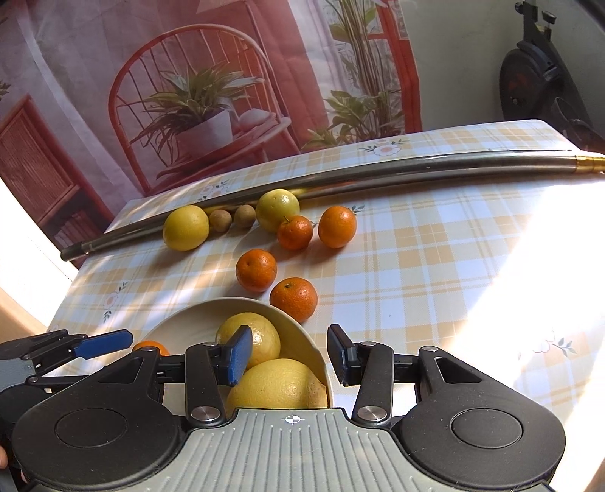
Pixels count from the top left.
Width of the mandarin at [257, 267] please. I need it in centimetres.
4 cm.
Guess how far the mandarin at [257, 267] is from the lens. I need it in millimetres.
244 mm.
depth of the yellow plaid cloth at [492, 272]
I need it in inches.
7 in.
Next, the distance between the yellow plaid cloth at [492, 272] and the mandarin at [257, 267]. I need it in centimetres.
20 cm.
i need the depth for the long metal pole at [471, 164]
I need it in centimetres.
25 cm.
